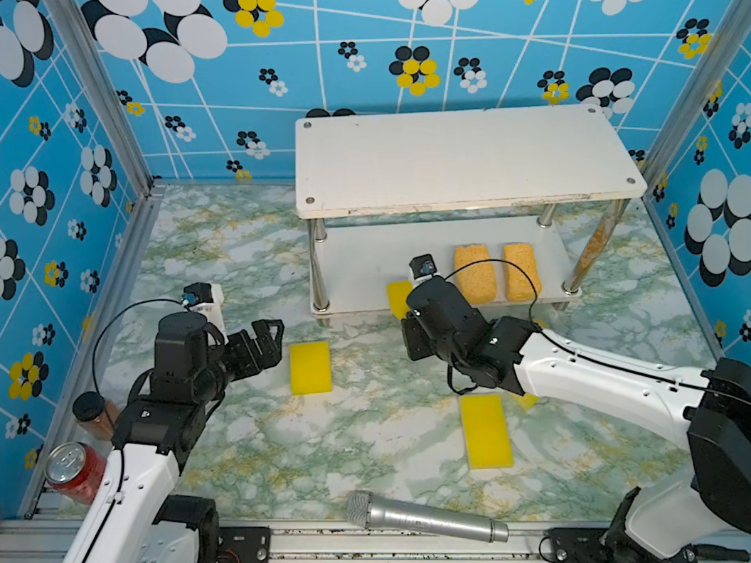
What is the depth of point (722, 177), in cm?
101.1
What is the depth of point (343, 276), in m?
0.98
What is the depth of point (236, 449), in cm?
85.4
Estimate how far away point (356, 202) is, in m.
0.73
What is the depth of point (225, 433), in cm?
87.1
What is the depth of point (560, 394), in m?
0.56
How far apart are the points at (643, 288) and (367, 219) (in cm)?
58.1
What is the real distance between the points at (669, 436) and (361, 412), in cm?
51.3
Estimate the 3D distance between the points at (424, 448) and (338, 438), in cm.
14.2
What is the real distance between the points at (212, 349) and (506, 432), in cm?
49.7
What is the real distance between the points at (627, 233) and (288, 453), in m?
0.83
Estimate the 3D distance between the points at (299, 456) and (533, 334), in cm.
45.8
